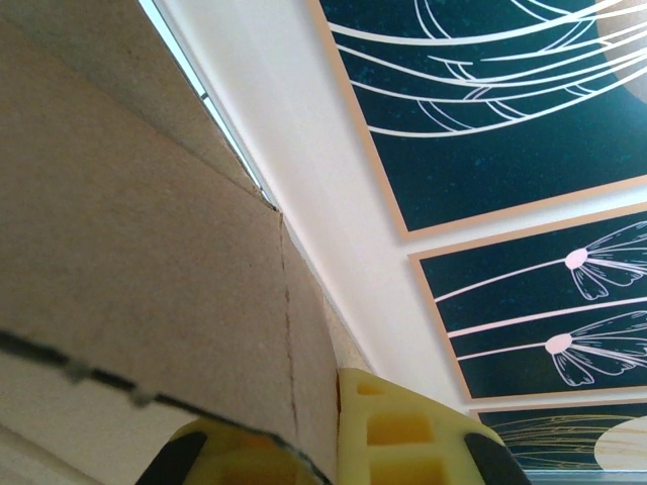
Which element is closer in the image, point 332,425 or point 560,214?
point 332,425

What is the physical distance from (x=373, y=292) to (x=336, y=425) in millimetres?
461

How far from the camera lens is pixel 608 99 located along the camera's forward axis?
336 mm

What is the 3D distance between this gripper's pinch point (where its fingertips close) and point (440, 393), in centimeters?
61.5

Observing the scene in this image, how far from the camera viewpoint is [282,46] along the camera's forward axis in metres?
0.35

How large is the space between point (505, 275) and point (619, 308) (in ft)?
0.47

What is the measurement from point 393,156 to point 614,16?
7.82 inches

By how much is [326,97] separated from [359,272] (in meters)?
0.22

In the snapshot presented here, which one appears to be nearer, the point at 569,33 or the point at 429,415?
the point at 429,415

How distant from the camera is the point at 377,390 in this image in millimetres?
79

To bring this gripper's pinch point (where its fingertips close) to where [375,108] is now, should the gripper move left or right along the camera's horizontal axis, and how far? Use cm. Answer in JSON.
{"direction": "right", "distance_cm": 4.9}

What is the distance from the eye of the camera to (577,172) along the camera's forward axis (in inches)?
14.95

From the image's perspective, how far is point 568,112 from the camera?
348 mm

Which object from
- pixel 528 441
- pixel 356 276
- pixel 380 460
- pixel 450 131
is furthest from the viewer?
pixel 528 441

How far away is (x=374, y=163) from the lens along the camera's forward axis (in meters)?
0.41

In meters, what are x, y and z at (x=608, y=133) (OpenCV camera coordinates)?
(0.256, -0.099, 0.354)

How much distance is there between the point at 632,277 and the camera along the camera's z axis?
44.4 cm

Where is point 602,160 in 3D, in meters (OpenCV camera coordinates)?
(0.262, -0.079, 0.369)

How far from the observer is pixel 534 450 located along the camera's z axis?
27.75 inches

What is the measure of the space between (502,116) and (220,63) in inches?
10.31

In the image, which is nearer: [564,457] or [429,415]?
[429,415]

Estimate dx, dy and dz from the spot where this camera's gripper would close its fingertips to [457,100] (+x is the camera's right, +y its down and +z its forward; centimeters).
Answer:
(12.1, -16.4, 26.4)

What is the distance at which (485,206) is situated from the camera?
42.0cm

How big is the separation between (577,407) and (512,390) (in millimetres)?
105

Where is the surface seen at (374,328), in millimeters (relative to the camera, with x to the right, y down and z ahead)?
(75, 119, 565)

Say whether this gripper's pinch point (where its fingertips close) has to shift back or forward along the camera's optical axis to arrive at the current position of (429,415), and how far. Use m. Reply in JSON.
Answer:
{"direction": "back", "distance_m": 0.024}

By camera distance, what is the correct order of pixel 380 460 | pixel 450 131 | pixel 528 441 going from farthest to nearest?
1. pixel 528 441
2. pixel 450 131
3. pixel 380 460
